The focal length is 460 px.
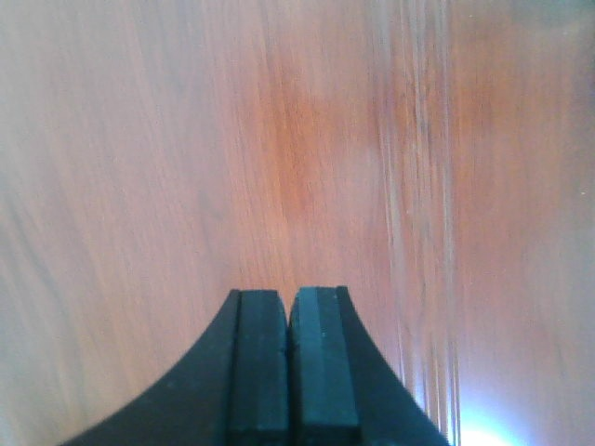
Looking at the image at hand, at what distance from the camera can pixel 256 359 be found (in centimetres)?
7.9

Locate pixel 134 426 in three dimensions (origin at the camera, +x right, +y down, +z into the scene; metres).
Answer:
(-0.020, 0.030, 0.061)

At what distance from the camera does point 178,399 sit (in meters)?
0.067

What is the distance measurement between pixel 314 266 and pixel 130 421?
270 mm

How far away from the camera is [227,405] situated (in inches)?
2.63

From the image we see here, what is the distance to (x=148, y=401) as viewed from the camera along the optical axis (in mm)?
67

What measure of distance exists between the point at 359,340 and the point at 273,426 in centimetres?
2.5

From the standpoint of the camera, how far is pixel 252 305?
95 millimetres

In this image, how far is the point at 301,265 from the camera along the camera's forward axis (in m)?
0.332

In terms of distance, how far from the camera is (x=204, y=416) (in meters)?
0.062

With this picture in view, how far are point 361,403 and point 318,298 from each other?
0.098 ft

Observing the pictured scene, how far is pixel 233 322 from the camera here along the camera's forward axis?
0.090m

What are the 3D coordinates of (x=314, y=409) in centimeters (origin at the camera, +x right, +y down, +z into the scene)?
(0.4, 3.0, 6.6)

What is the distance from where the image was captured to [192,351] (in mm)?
82

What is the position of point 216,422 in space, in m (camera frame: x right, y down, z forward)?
(-0.009, 0.029, 0.061)
